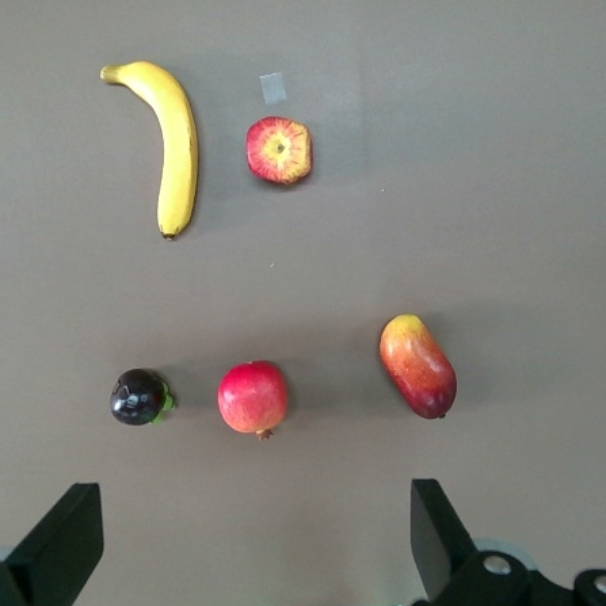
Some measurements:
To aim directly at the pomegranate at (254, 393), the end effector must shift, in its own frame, down.
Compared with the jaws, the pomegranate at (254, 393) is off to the left.
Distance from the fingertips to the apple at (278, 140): 15.9 in.
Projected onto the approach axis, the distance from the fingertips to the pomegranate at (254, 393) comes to 15.2 in.
